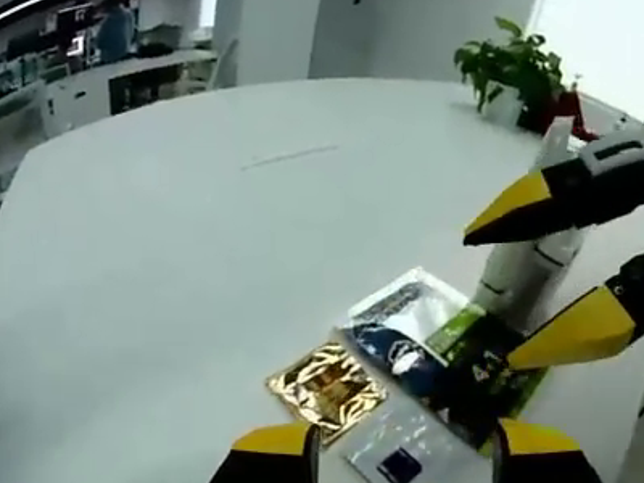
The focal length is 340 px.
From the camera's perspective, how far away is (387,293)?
0.297m

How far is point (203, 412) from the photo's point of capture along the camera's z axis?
205 mm

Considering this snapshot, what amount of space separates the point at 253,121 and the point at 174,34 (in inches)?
130.21

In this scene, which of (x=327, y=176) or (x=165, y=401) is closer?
(x=165, y=401)

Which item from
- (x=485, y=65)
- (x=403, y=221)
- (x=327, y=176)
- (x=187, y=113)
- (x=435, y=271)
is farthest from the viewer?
(x=485, y=65)

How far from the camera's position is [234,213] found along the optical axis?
1.318 ft

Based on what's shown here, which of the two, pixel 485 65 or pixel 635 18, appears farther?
pixel 635 18

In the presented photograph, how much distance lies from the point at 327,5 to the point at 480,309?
12.525 feet

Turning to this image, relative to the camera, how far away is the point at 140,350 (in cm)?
24.2

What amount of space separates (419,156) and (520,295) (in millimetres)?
392

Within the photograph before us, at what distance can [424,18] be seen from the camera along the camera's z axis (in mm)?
2412

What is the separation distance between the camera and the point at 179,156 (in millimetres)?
540

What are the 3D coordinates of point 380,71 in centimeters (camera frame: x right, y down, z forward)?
(47.5, -162.8, 294.6)

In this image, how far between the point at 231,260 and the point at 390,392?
0.198 metres

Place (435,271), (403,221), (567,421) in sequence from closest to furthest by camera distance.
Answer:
1. (567,421)
2. (435,271)
3. (403,221)

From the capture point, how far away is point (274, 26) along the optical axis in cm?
246.2

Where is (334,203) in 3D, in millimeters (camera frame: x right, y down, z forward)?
(14, -47, 428)

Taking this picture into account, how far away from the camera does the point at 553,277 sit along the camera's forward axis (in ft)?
0.741

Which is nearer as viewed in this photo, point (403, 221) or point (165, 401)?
point (165, 401)

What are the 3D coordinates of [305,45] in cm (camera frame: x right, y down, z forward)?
(-25.0, -176.4, 275.1)

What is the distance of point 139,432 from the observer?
0.186m

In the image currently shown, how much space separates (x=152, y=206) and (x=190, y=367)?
0.847 feet

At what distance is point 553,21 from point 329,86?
1969mm
